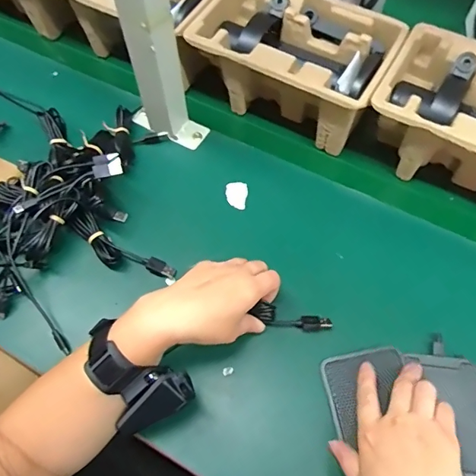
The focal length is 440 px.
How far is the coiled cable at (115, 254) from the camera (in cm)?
48.3
